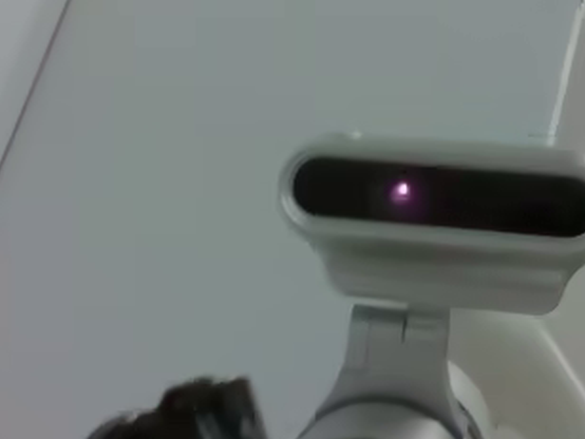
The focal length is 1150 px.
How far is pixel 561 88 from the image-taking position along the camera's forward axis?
869mm

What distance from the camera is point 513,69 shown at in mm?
870

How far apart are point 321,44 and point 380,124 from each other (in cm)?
8.1

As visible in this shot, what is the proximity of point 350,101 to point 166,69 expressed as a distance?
0.144 metres

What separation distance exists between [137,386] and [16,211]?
0.531 ft

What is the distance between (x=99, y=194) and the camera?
2.794 feet

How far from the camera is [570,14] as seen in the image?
0.884 meters

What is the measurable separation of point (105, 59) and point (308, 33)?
0.158 m

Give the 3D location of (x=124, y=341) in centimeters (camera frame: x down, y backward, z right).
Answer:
(8.5, -81.3, -11.7)

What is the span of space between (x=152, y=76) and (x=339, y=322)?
0.240 m

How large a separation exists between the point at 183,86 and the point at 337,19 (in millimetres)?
130

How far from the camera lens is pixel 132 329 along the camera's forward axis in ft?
2.676

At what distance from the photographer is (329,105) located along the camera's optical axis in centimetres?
86.6

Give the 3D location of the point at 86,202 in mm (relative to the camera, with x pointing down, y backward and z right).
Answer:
(-13, -850, -151)

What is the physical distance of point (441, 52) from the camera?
0.877 m

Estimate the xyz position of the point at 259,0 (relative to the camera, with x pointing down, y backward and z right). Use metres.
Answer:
(-0.172, -0.901, -0.026)

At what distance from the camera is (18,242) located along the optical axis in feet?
2.764

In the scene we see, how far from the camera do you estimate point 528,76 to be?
0.867m
